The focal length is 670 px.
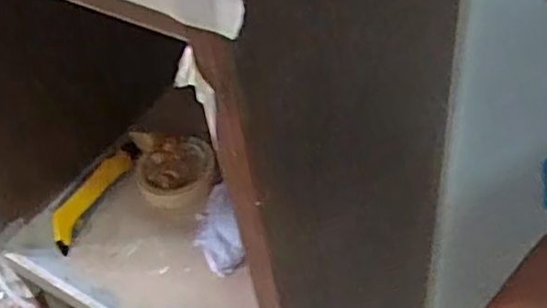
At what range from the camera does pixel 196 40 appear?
0.284 meters

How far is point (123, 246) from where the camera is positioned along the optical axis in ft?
2.526

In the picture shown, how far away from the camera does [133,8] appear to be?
28.7cm

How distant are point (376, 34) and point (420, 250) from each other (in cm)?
47.1

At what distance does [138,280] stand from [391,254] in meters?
0.318

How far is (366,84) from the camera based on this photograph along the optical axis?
20.23 inches

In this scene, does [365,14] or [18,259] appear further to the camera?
[18,259]

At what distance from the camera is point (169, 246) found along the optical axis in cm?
76.8

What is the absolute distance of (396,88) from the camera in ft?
1.813

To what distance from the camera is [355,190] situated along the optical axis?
0.656 metres

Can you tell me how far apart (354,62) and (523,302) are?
0.647 feet

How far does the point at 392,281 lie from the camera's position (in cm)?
88.7

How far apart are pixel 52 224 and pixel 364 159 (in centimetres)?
37.9

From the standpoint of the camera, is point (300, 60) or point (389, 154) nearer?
point (300, 60)

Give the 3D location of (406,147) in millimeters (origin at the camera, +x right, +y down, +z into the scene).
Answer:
(132, -7, 660)

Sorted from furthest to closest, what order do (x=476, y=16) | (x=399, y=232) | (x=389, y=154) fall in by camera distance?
(x=399, y=232), (x=389, y=154), (x=476, y=16)

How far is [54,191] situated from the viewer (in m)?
0.813

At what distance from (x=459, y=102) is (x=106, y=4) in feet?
1.418

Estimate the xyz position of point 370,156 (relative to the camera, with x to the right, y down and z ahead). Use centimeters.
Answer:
(9.1, 0.2, 62.1)

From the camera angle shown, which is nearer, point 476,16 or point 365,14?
point 365,14

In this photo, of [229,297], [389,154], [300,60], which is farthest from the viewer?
[229,297]

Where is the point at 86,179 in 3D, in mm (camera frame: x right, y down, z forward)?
(-221, 30, 790)

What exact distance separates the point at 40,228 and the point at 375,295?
1.438 feet
